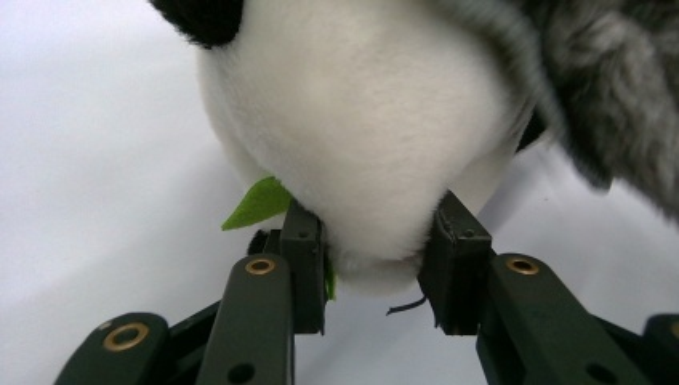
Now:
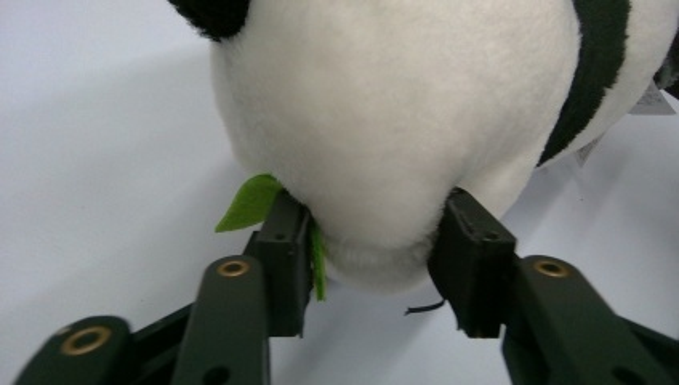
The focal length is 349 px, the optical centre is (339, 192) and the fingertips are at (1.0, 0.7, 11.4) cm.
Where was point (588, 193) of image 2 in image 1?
[552, 193]
